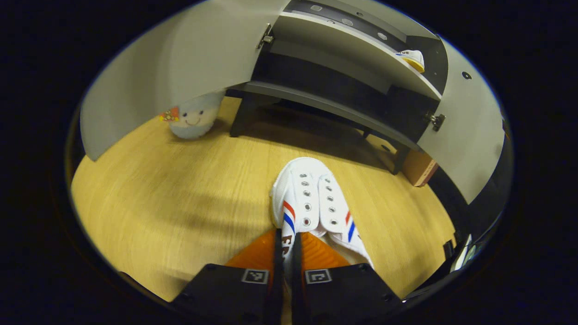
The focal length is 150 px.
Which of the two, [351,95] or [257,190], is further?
[351,95]

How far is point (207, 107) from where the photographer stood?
0.221 meters

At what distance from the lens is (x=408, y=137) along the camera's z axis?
34.6 centimetres

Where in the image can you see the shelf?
(387, 51)

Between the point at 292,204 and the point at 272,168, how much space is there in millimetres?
124

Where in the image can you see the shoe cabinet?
[344, 57]

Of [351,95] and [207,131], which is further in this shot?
[351,95]

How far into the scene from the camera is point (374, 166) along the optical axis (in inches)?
16.75

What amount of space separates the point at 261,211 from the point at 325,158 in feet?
0.763

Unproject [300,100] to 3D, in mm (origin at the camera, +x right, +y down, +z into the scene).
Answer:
(20, -119, 228)

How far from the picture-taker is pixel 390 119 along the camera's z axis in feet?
1.432

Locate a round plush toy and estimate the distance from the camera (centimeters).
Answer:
[193, 119], 21.7 centimeters

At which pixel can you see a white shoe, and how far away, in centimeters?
(312, 205), 15.5 centimeters

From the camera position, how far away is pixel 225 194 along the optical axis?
0.188 metres

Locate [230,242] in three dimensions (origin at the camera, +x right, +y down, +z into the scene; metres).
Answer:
(-0.067, 0.103, 0.137)

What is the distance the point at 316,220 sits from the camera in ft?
0.458

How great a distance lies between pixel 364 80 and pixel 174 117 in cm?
56.7

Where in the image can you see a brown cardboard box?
[418, 168]

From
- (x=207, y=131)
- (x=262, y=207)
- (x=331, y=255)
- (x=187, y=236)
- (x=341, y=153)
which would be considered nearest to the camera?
(x=331, y=255)

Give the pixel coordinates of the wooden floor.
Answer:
(177, 196)

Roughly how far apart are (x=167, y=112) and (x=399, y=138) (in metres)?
0.496

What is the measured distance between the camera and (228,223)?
156mm

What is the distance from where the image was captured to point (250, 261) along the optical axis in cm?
7.8
